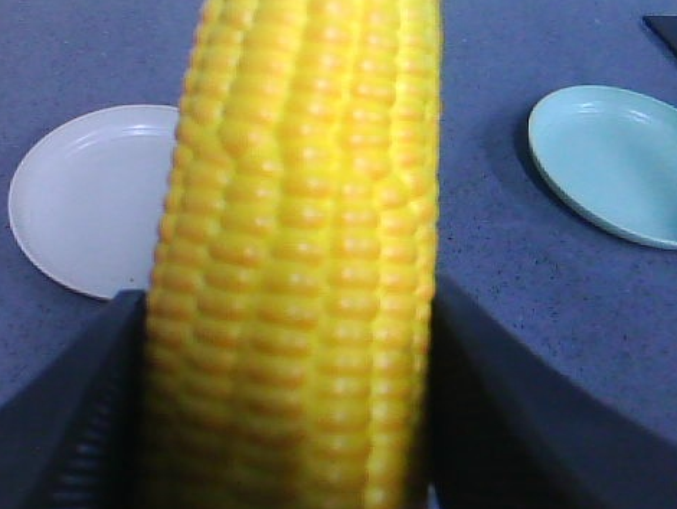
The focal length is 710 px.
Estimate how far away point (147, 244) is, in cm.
52.4
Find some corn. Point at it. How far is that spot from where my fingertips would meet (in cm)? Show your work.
Where the fingertips would meet: at (284, 331), depth ≈ 12.0 cm
Corn: at (290, 296), depth ≈ 9.1 cm
Ahead = object depth − fingertip depth = 9.1 − 12.0 = -2.9 cm
Right of the fingertips ≈ 0.1 cm
Down from the fingertips ≈ -1.2 cm
Straight-line distance = √(ahead² + right² + down²) = √((-2.9)² + 0.1² + (-1.2)²) = 3.1 cm
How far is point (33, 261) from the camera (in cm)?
48.5
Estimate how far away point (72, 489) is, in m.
0.075
